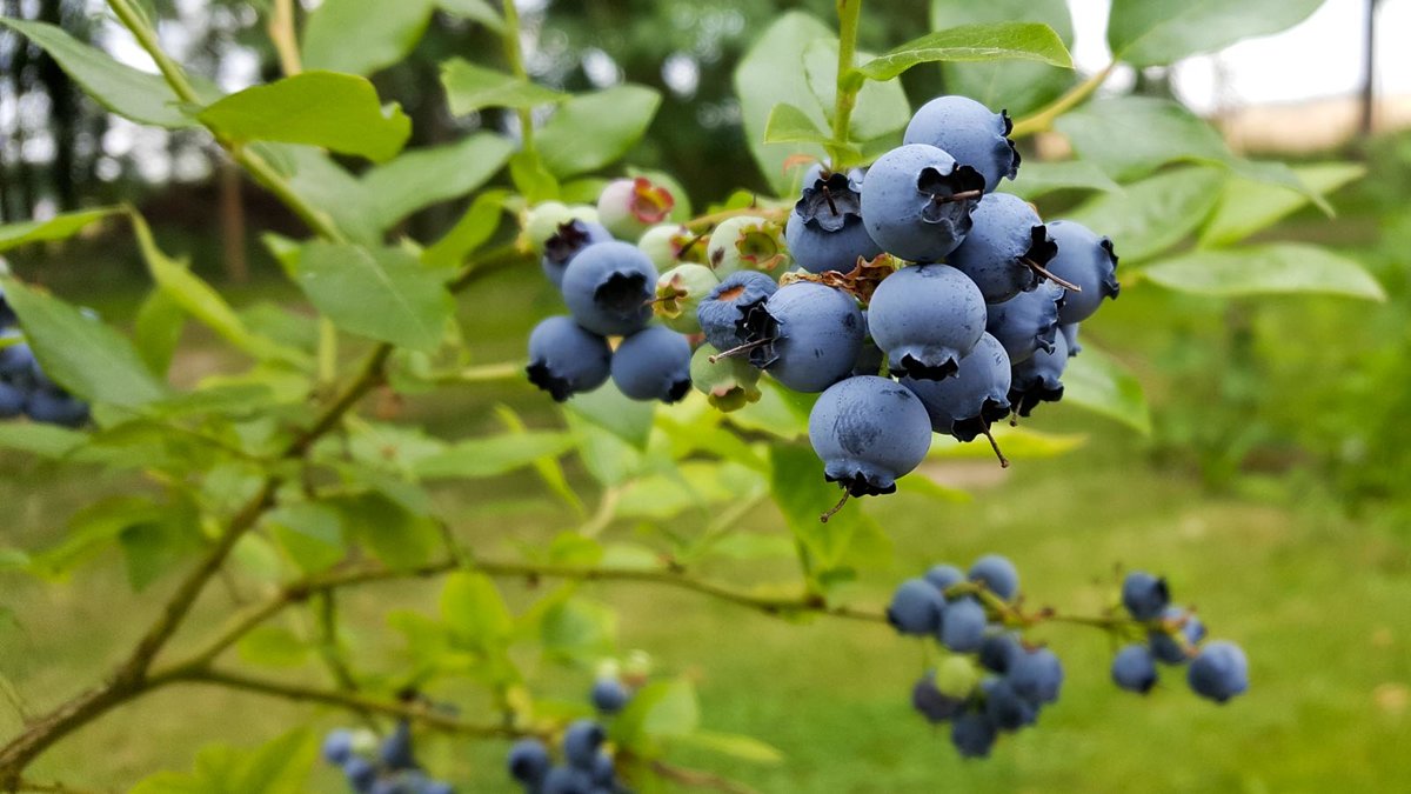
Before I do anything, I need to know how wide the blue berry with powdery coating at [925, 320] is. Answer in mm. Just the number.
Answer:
13
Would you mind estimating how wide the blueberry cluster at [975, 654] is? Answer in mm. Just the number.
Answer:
41
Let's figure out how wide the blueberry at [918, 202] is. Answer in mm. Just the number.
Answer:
15
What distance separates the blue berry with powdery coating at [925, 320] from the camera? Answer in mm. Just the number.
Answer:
192
